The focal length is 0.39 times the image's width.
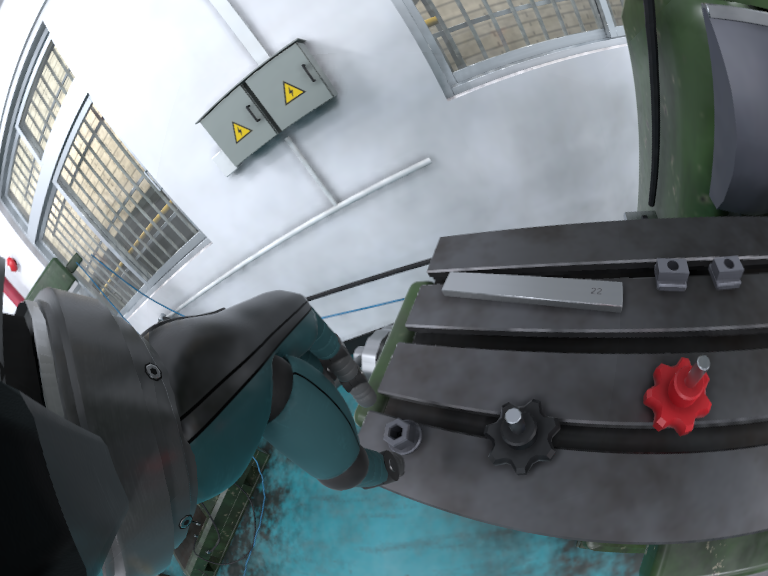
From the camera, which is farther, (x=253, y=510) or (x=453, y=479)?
(x=253, y=510)

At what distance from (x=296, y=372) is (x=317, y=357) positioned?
84 mm

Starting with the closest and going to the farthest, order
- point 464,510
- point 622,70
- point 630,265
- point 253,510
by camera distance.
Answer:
point 464,510 < point 630,265 < point 622,70 < point 253,510

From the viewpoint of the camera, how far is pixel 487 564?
724 mm

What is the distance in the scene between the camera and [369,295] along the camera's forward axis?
1491 millimetres

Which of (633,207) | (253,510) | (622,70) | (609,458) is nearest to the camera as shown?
(609,458)

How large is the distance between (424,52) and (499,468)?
111.4 cm

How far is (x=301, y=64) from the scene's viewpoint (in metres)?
0.700

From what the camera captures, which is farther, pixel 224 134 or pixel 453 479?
pixel 224 134

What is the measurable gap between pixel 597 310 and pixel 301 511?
164.4 centimetres

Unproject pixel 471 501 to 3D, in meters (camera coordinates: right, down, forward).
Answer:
(0.051, 0.125, 0.141)

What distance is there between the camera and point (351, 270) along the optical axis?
138.0 cm

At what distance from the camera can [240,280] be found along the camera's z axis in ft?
4.603

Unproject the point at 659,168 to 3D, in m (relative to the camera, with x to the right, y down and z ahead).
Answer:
(0.587, -0.255, 0.415)

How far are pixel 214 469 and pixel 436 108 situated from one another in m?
1.092

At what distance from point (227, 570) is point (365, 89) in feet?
8.250

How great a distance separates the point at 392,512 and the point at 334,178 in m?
1.393

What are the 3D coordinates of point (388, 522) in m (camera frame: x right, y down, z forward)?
(0.019, 1.002, 1.018)

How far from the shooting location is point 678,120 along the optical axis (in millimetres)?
262

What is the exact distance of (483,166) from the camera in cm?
104.3

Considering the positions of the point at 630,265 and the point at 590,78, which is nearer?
the point at 630,265

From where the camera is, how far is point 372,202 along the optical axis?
1149mm

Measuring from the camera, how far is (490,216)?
1.194 metres
